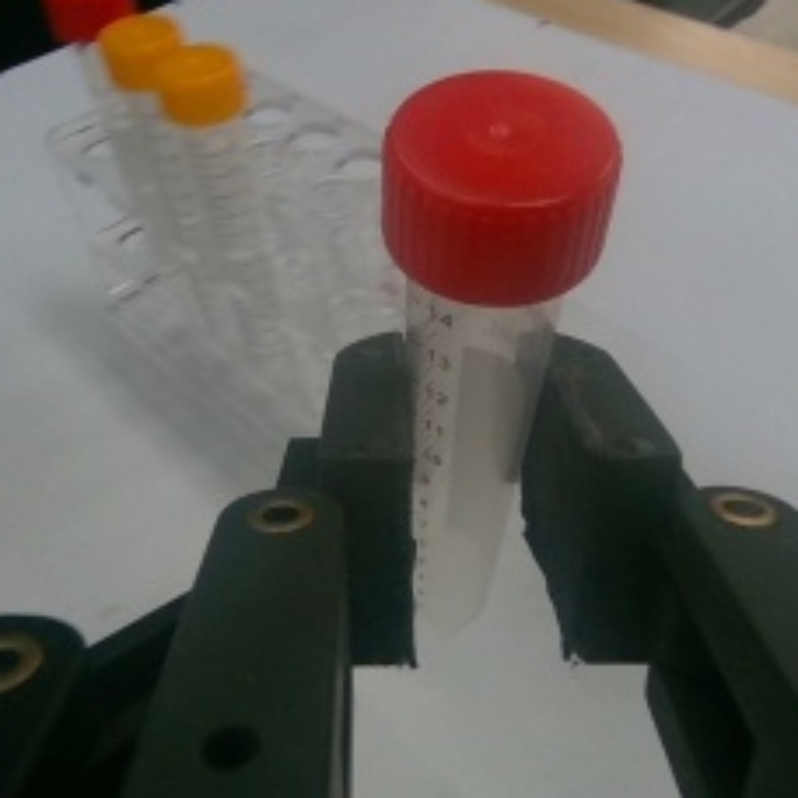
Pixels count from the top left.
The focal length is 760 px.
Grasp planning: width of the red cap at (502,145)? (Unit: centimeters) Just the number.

1.9

